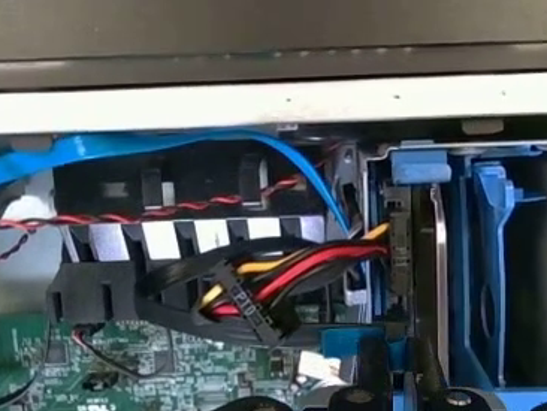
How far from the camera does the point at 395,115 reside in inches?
5.99

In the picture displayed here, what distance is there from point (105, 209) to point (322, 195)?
0.085 metres

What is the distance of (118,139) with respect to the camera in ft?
0.562

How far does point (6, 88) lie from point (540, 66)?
0.464ft

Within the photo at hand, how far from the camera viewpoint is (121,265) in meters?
0.247

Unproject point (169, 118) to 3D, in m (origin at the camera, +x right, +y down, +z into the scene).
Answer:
(-0.027, -0.023, 0.160)

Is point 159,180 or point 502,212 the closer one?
point 502,212

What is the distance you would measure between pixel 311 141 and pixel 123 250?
9.4 centimetres

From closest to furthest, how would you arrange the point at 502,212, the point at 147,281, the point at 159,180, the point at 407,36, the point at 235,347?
the point at 407,36
the point at 502,212
the point at 159,180
the point at 147,281
the point at 235,347

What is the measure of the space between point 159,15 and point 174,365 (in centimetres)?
22.6

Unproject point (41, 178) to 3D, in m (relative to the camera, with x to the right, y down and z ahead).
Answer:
(-0.089, -0.011, 0.240)

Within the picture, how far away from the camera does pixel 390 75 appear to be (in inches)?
6.02

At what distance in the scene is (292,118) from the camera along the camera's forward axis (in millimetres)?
156

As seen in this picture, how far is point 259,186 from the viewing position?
0.220 meters

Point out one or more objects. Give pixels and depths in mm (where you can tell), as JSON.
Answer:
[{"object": "blue drive cage", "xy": [493, 263], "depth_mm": 197}, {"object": "disk", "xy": [422, 278], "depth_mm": 176}, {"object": "blue data cable", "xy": [97, 147]}]

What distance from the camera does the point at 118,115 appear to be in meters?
0.161

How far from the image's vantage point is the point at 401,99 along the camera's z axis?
0.151 meters

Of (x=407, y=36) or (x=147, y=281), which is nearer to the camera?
(x=407, y=36)
